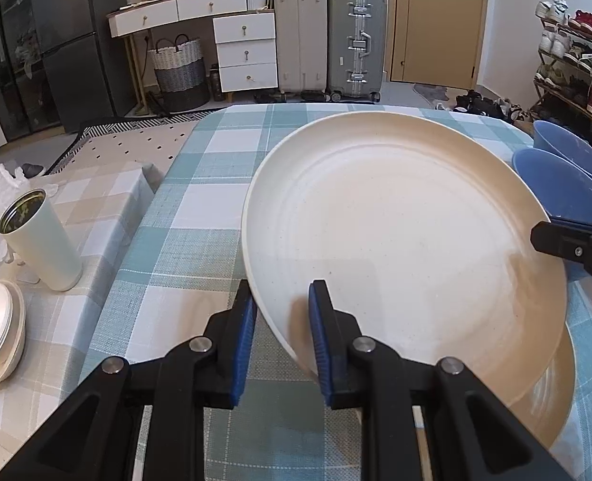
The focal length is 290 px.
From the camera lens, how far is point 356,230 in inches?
6.33

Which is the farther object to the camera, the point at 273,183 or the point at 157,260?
the point at 157,260

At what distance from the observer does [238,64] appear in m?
1.456

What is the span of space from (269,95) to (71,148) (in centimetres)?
131.0

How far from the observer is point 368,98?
166.2cm

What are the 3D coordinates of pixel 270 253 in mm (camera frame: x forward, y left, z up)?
(145, 13, -6)

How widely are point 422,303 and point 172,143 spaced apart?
56.07 inches

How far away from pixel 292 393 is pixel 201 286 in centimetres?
11.5

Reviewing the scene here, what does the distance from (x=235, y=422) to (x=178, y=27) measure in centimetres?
198.7

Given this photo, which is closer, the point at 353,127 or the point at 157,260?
the point at 353,127

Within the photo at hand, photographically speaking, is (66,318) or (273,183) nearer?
(273,183)

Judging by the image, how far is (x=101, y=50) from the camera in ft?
3.784

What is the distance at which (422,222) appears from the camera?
163 millimetres

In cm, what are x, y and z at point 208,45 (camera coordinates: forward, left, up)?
(147.8, 55.1, 122.3)

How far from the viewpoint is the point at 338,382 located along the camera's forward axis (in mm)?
70

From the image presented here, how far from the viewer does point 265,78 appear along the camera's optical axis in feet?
5.055

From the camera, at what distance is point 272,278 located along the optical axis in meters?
0.137

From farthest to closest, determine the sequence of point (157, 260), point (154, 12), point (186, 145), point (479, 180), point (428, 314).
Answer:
point (154, 12)
point (186, 145)
point (157, 260)
point (479, 180)
point (428, 314)

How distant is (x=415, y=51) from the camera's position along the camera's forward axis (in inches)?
72.55

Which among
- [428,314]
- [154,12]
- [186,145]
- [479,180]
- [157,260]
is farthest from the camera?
[154,12]

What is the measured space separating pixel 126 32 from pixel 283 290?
190.3 centimetres

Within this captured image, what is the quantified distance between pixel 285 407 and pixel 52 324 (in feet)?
1.085

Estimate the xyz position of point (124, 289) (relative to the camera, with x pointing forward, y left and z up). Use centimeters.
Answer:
(22.6, 15.2, -4.7)
